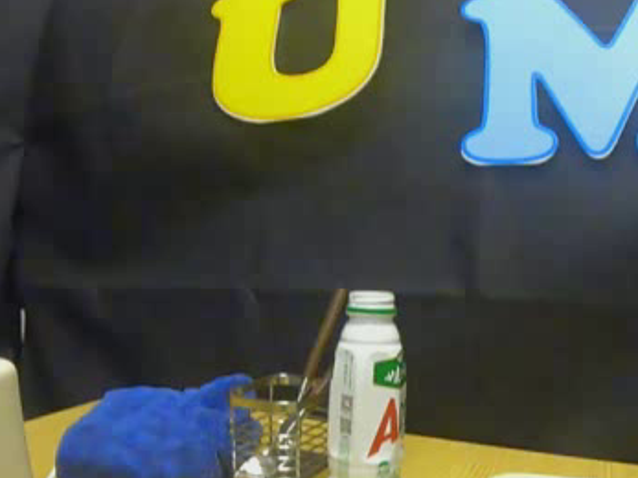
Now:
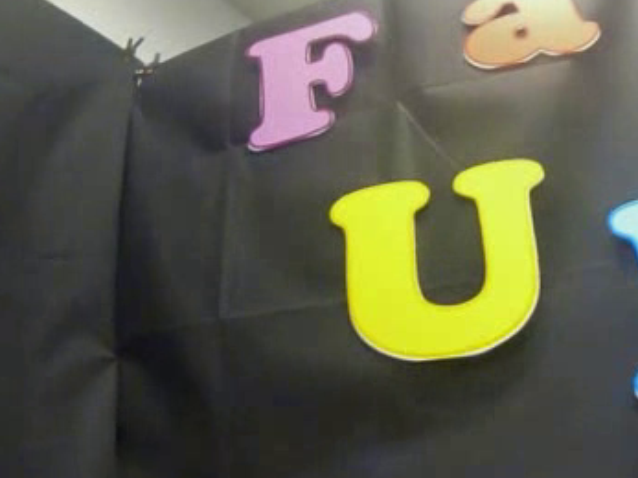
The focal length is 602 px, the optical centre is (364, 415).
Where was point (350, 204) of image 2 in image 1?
[230, 1]
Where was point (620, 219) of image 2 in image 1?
[474, 6]
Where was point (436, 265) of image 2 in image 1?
[292, 43]
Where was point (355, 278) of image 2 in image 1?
[222, 58]
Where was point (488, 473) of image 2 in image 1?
[311, 232]
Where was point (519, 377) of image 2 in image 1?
[356, 142]
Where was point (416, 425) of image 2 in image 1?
[254, 187]
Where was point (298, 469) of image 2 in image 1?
[152, 233]
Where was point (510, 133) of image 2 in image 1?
out of view
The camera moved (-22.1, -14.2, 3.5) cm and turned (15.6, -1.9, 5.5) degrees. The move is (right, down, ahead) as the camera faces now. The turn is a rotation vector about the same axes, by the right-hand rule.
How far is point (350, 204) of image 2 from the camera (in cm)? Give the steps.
Match in image 1: (230, 1)
Lens distortion: too large to triangulate
Estimated depth ~ 86.1 cm
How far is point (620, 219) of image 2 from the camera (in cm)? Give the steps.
Match in image 1: (474, 6)
Lens distortion: too large to triangulate
Estimated depth ~ 69.1 cm
